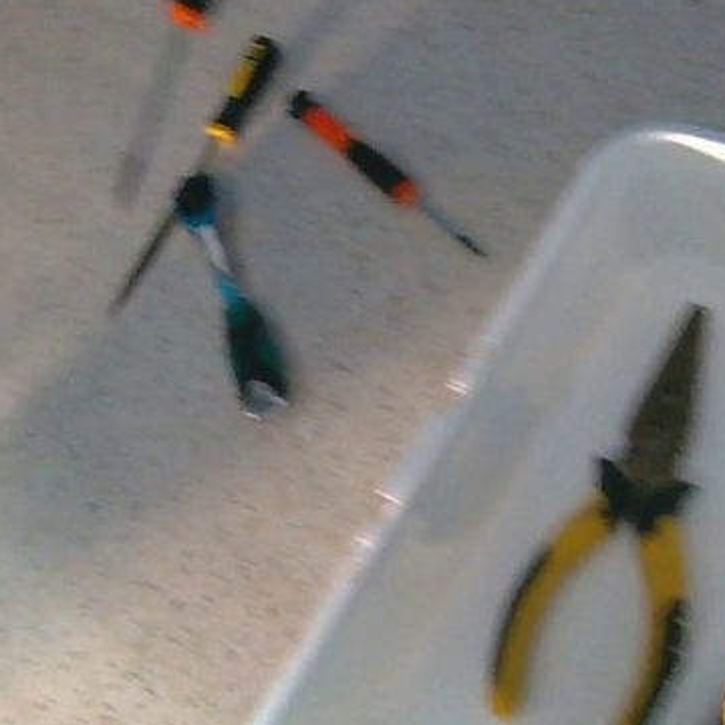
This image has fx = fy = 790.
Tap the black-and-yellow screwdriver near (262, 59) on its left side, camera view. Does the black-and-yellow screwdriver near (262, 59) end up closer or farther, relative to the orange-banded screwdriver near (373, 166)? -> Closer
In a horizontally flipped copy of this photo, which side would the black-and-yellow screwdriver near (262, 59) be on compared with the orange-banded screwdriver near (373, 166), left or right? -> Right
